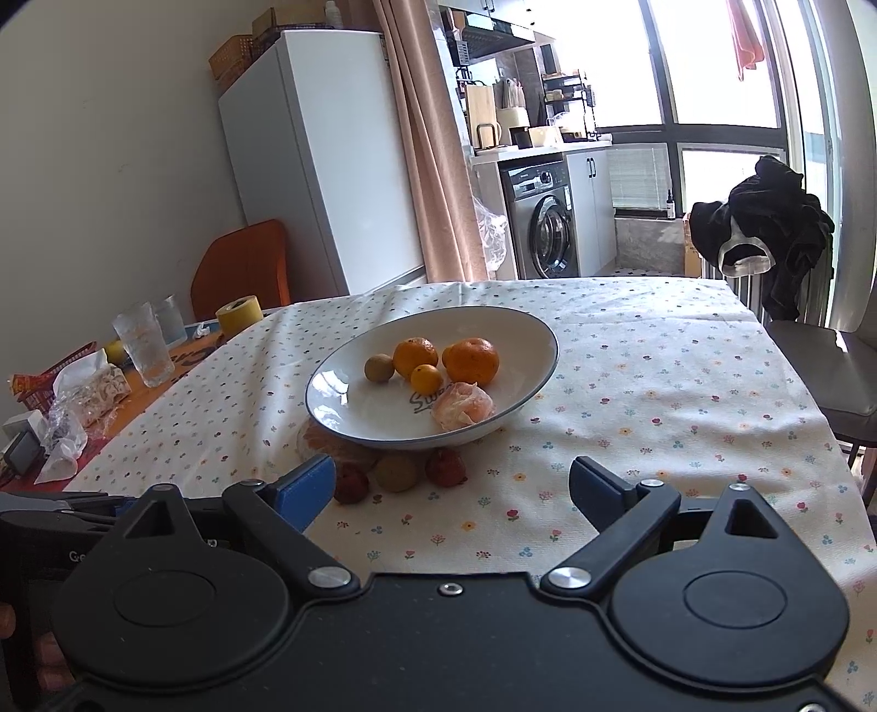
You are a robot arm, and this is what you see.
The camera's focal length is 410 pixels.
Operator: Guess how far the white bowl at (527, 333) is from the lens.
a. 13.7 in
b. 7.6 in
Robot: a
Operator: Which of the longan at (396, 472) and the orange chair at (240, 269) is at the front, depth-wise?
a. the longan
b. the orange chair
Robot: a
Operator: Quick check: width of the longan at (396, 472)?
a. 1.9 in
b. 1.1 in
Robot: b
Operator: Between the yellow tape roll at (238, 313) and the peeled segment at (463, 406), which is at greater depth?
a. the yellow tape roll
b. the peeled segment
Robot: a
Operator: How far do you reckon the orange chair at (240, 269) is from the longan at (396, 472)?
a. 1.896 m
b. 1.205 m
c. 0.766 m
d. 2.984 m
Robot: b
